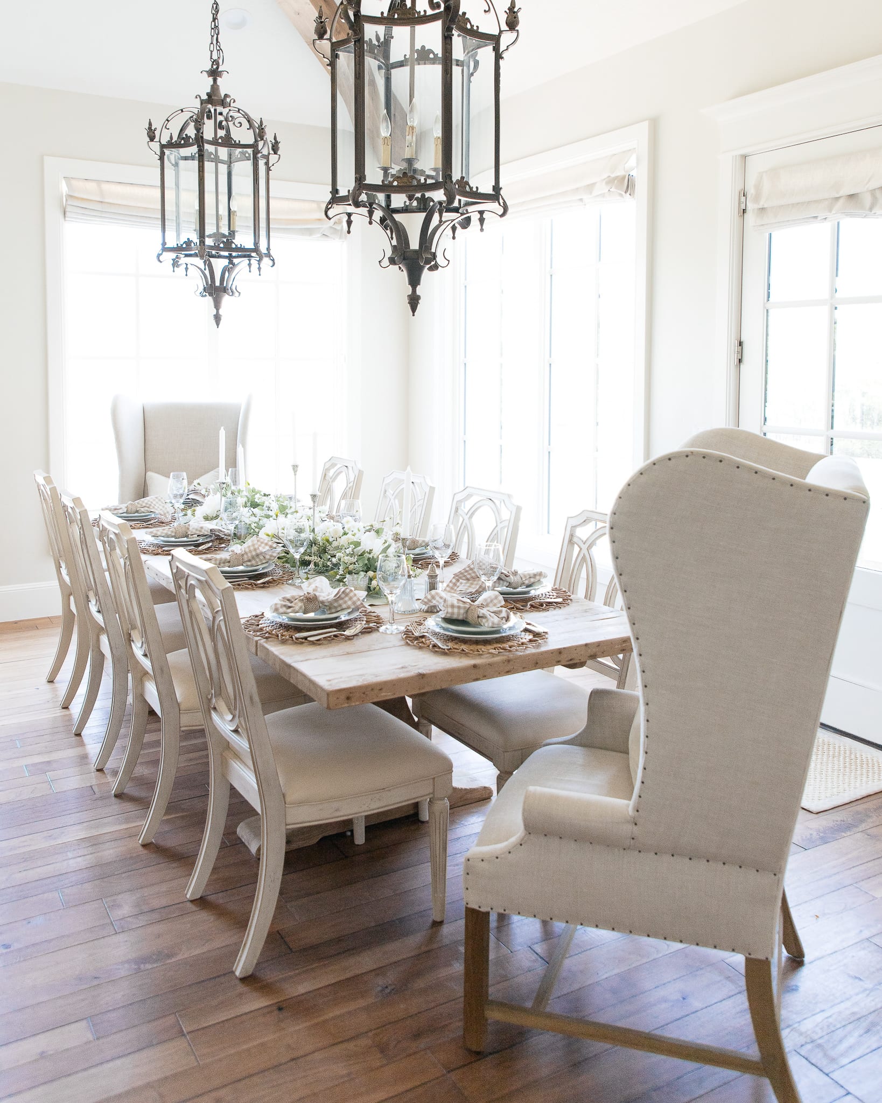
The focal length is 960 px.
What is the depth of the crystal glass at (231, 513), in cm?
343.2
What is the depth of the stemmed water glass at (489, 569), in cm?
248.2
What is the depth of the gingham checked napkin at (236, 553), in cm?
290.0
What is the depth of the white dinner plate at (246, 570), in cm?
285.0
